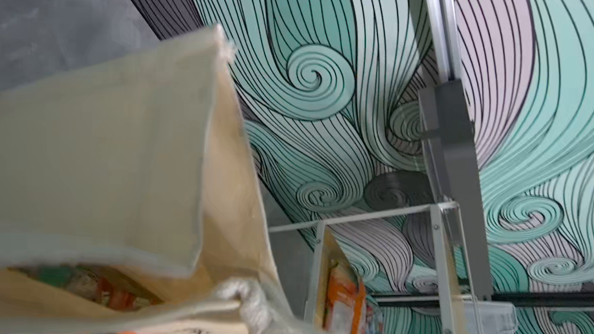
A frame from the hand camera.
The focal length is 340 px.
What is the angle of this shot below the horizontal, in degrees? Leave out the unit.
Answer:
24
